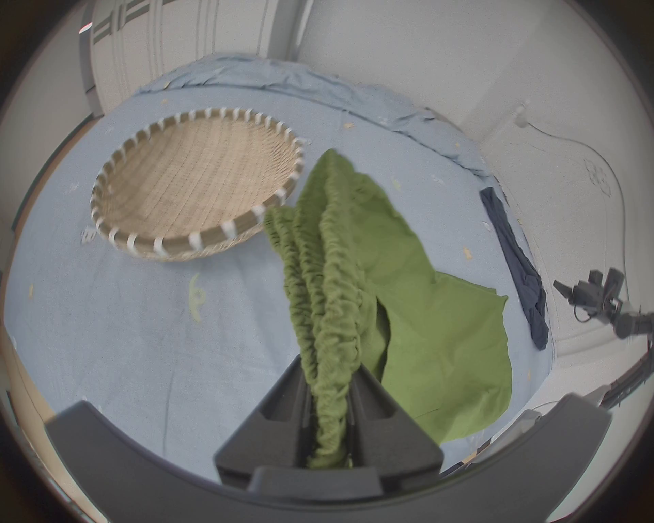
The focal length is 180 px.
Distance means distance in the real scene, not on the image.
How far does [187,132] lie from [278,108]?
10.97 inches

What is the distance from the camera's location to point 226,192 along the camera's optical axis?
0.23 m

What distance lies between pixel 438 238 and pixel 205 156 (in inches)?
18.22

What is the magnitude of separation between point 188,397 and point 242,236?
180mm

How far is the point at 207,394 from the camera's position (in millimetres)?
133

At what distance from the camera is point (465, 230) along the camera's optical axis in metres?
0.38

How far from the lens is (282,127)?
0.22 m

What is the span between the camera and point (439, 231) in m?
0.34

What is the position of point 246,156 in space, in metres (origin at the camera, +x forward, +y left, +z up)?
(0.251, 0.135, 0.176)

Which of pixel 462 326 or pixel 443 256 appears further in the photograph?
pixel 443 256

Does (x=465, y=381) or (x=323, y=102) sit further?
(x=323, y=102)

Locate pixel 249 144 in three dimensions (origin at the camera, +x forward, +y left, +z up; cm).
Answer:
(24.7, 13.1, 19.7)

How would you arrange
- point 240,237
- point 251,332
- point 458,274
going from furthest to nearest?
point 458,274
point 251,332
point 240,237

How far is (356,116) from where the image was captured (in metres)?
0.48

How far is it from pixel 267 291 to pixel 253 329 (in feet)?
0.15

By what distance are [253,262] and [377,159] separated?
0.37 meters

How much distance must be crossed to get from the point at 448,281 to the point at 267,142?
379 mm

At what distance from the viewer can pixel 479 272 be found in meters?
0.33

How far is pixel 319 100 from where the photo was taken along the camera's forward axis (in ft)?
1.48

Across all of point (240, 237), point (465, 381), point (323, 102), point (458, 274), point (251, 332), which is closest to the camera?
point (240, 237)

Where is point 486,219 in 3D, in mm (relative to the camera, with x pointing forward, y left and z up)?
(469, -551, 146)

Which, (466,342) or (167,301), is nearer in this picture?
(167,301)

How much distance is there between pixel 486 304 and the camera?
28.0cm
